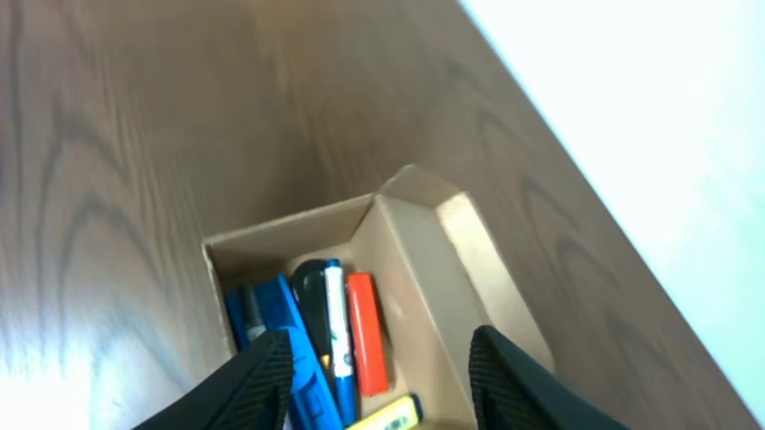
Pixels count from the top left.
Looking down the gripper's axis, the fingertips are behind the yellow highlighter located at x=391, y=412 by 16 centimetres.
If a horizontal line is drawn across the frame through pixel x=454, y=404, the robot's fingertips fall above it.
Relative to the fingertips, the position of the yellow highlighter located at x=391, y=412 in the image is lower.
